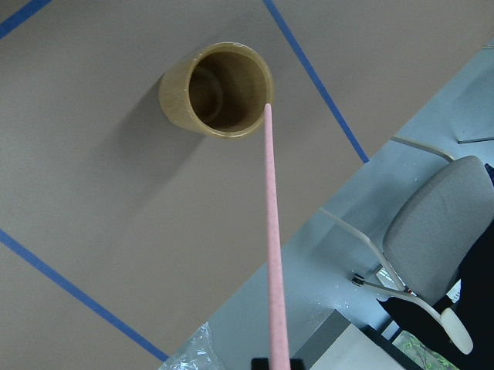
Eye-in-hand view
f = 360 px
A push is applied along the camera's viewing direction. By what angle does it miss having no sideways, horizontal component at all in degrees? approx. 25°
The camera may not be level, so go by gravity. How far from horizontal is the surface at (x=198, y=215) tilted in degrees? approx. 0°
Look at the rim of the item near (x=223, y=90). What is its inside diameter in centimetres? approx. 7.5cm
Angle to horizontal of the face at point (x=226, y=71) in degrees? approx. 89°
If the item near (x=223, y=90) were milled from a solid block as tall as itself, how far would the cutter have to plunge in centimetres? approx. 12.6cm
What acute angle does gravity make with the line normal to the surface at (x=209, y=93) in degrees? approx. 2°
